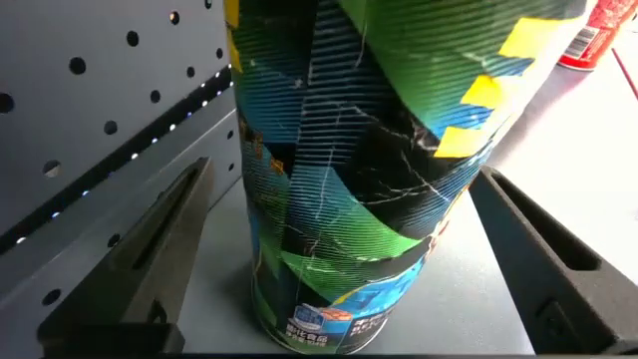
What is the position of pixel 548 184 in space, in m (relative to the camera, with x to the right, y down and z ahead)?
(0.167, 0.001, 0.233)

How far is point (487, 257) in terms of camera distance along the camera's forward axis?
0.185 metres

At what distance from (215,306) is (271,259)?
72 mm

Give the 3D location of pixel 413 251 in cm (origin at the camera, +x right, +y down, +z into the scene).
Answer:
(2.3, 1.6, 7.9)

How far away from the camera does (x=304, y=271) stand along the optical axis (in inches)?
3.45

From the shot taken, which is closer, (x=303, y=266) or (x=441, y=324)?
(x=303, y=266)

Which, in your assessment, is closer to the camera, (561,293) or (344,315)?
(561,293)

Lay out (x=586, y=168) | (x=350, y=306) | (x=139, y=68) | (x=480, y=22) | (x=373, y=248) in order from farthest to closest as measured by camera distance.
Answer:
(x=586, y=168)
(x=139, y=68)
(x=350, y=306)
(x=373, y=248)
(x=480, y=22)

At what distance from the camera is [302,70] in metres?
0.053

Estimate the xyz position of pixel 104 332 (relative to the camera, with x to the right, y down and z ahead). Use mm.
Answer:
(-42, 29, 63)

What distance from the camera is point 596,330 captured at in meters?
0.067

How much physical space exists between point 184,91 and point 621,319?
16.8 cm

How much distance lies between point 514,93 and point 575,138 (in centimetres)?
29.8

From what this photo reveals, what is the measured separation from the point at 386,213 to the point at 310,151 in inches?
0.79

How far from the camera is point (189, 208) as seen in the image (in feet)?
0.334

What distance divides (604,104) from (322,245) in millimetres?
397

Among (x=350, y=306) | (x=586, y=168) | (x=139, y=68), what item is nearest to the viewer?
(x=350, y=306)

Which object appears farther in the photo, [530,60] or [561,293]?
[561,293]

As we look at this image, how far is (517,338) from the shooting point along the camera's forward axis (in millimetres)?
155

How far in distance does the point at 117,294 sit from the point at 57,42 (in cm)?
7.9

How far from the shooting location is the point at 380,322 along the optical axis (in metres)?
0.118

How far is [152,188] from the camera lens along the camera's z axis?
0.134m

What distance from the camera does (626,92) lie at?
353 mm
